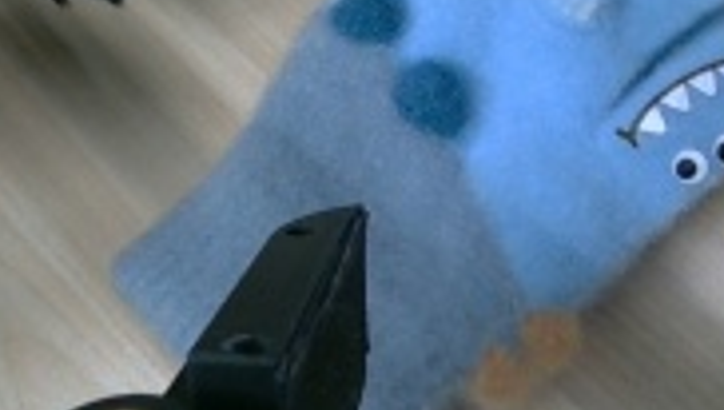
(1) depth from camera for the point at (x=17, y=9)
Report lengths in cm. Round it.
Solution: 23
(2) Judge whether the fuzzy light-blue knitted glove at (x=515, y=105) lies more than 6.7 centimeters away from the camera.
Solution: yes
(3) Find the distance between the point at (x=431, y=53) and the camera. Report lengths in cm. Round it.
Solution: 16
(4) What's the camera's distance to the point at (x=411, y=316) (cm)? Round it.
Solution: 14
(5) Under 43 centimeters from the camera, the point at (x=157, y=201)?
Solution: yes
